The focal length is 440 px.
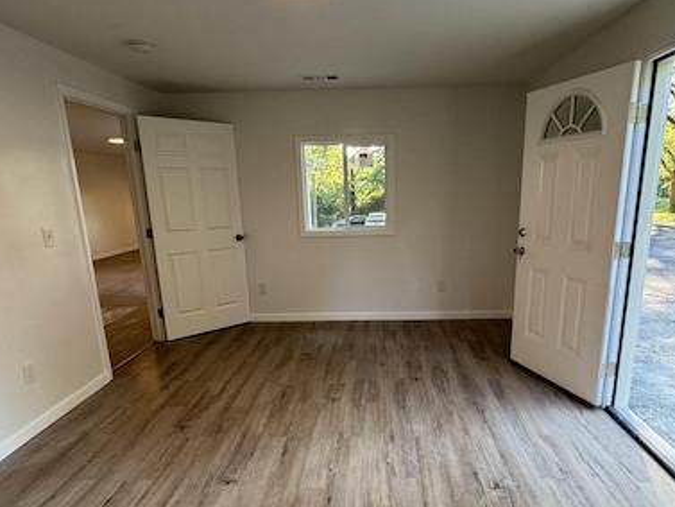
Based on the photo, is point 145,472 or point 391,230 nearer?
point 145,472

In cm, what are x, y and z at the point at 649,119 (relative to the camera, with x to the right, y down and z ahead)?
(166, -70, 229)

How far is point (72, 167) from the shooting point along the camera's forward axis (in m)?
3.13

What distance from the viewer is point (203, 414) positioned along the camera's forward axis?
2.74m

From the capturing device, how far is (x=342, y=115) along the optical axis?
173 inches

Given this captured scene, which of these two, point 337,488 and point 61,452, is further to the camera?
point 61,452

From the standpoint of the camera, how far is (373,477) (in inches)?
78.7

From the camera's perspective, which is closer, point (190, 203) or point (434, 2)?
point (434, 2)

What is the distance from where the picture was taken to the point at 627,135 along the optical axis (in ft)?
7.57

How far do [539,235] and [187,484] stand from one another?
266 cm

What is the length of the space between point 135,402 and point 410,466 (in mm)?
1948

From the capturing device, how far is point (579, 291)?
264 cm

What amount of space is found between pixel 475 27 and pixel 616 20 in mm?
777

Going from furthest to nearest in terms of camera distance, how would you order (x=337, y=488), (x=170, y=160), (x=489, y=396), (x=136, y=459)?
(x=170, y=160), (x=489, y=396), (x=136, y=459), (x=337, y=488)

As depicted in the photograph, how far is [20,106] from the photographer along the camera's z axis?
2.78 m

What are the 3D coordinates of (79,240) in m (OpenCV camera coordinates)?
(-1.72, -0.05, 3.15)

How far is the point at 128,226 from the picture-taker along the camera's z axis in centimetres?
1041

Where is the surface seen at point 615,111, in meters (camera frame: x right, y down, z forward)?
(1.53, -0.76, 2.38)

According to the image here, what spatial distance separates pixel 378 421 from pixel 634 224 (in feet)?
6.06

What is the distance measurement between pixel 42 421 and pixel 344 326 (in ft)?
8.45

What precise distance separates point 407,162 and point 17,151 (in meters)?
3.02

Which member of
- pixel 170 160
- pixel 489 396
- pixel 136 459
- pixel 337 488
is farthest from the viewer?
pixel 170 160

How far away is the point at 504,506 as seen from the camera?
1735 mm
